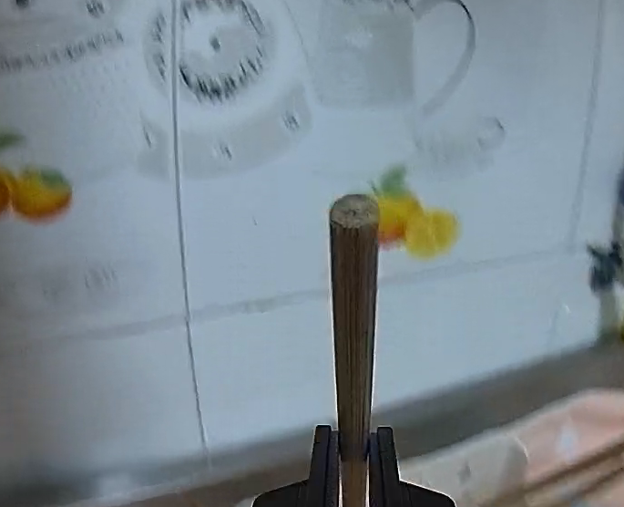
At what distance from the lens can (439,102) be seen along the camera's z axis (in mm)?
357

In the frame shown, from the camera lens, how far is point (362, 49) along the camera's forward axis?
0.324 meters

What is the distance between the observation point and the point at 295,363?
38.6 cm

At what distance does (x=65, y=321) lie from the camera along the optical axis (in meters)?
0.310

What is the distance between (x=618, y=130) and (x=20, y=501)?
0.558m

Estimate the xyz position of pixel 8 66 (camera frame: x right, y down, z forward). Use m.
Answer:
(-0.157, -0.099, 0.249)

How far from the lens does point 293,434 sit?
405mm

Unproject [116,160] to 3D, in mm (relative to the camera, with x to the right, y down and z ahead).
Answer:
(-107, -51, 292)

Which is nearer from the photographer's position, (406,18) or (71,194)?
(71,194)

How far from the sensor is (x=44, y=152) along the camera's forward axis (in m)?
0.273

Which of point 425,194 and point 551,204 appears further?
point 551,204

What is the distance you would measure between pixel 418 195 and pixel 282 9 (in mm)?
155

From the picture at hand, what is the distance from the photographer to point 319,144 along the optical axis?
33.6 cm

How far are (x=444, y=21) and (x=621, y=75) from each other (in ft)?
0.640

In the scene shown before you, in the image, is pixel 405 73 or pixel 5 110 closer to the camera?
pixel 5 110

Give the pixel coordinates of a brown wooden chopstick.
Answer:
(354,334)

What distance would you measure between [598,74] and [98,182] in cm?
38.2

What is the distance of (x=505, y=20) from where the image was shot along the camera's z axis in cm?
35.4
